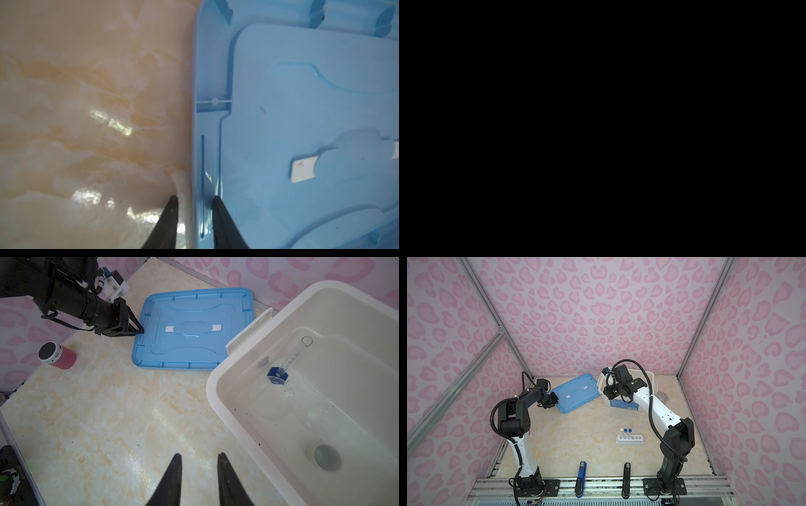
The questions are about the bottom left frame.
EE-frame vertical error the white bin @ (x=215, y=390): 0.1 in up
the white bin @ (x=215, y=390) sideways distance from gripper: 0.9 in right
left or right from the gripper to the small white cup @ (x=325, y=457): Right
left/right shift for the blue-based cylinder @ (x=290, y=361): 8.0 in right
TCP advance needed to reach the blue-based cylinder @ (x=290, y=361): 8.9 in
